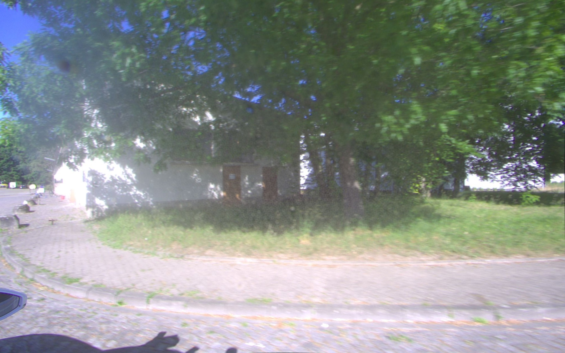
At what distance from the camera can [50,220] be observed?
10102mm

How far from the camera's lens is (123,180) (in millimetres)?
10595

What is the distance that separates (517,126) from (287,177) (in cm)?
1129

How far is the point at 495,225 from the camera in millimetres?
7522

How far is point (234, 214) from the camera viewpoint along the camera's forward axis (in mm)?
8914

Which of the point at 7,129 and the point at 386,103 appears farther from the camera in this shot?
the point at 7,129

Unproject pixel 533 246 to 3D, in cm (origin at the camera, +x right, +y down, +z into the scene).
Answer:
(479, 118, 552)

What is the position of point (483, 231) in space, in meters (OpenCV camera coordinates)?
(4.66, 1.12, 6.72)

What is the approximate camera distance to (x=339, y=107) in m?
4.57

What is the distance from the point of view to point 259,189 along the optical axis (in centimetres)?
1439

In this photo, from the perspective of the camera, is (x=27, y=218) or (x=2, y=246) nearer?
(x=2, y=246)

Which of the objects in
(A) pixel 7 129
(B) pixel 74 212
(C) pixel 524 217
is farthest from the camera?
(B) pixel 74 212

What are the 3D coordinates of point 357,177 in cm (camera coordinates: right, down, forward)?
(184, -10, 713)

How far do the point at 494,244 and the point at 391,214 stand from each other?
2.92 meters

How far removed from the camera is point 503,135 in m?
6.08

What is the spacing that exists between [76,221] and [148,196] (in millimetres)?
2389

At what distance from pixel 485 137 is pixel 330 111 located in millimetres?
4075

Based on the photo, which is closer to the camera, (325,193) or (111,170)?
(111,170)

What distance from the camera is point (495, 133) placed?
609 cm

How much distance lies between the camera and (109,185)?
33.8 feet

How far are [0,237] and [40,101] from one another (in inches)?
171

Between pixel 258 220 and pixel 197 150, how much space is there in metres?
2.44

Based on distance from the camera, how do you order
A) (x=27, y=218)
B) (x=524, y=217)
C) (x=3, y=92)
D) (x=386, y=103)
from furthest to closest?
1. (x=27, y=218)
2. (x=524, y=217)
3. (x=3, y=92)
4. (x=386, y=103)
